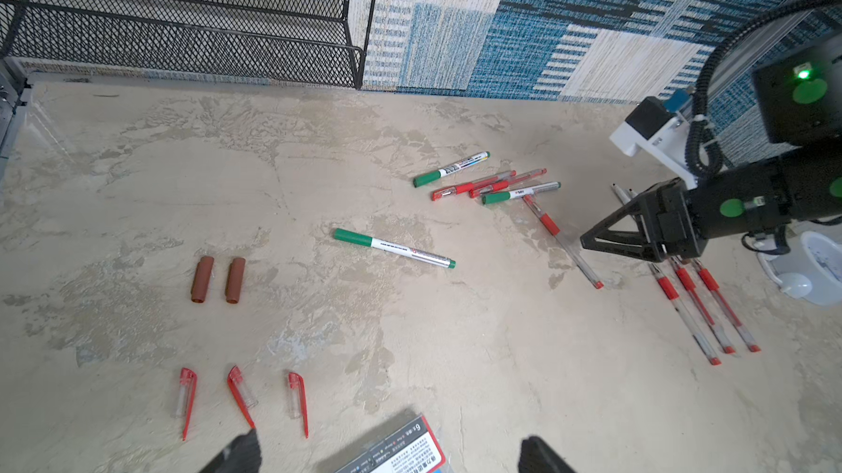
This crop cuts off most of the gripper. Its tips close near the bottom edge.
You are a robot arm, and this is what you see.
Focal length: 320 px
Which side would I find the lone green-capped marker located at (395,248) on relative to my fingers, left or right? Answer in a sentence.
Relative to the end effector, the lone green-capped marker located at (395,248) falls on the right.

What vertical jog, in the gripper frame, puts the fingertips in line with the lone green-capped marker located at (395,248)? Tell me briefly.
Move the gripper 2 inches down.

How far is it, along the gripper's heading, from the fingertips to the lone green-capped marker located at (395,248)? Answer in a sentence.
For the fingertips to be even with the lone green-capped marker located at (395,248), the arm must advance 11 inches.

